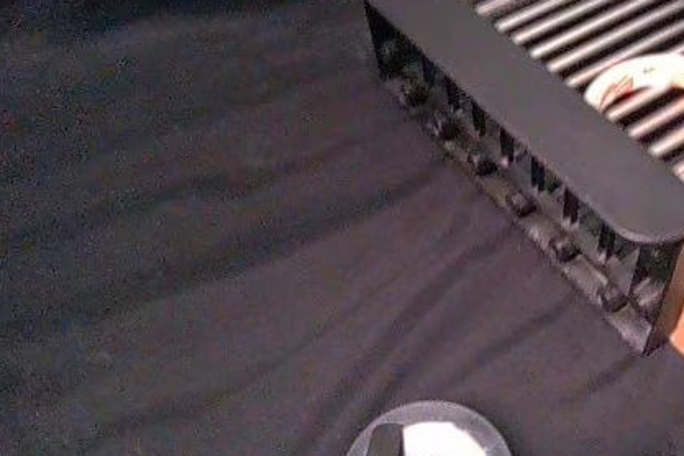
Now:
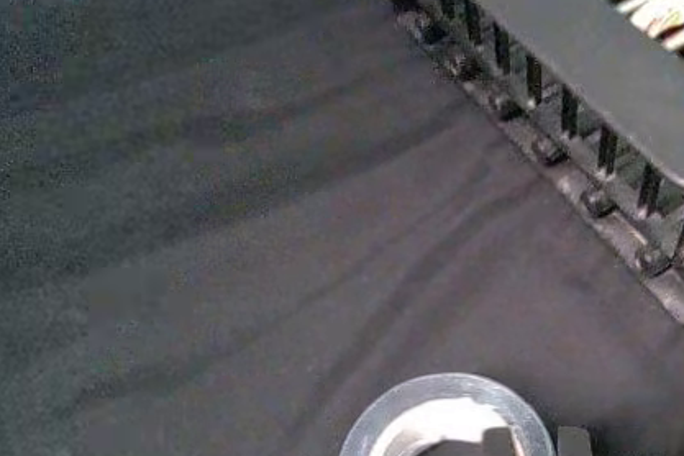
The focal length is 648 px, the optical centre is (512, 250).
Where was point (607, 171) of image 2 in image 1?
[572, 220]
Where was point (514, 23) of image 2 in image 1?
[488, 102]
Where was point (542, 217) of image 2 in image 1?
[515, 261]
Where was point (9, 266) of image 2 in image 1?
[34, 313]
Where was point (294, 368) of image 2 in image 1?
[298, 399]
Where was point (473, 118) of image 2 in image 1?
[453, 173]
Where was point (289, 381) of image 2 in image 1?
[294, 410]
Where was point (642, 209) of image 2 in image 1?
[601, 253]
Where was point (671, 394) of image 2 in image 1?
[629, 413]
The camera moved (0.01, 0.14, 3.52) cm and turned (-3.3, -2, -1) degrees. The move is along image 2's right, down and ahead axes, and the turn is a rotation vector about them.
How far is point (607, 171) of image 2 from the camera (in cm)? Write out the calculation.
Match in image 1: (572, 220)
Lens distortion: small
Corrected for the turn = (572, 220) rotated by (3.3, 2, 1) degrees = (596, 184)
Shift in y = 184 - 171 = 13 px
Pixels from centre = 184 - 250 = -66 px
Depth = (focal length * move down - pixels from centre * move ahead) / shift = (648 * 0.14 - (-66) * 3.52) / 13 = (90.72 - (-232.32)) / 13 = 323.04 / 13 = 24.8 cm
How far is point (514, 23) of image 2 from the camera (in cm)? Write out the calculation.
Match in image 1: (488, 102)
Lens distortion: small
Corrected for the turn = (488, 102) rotated by (3.3, 2, 1) degrees = (513, 62)
Shift in y = 62 - 23 = 39 px
Pixels from centre = 62 - 250 = -188 px
Depth = (focal length * move down - pixels from centre * move ahead) / shift = (648 * 0.14 - (-188) * 3.52) / 39 = (90.72 - (-661.76)) / 39 = 752.48 / 39 = 19.3 cm
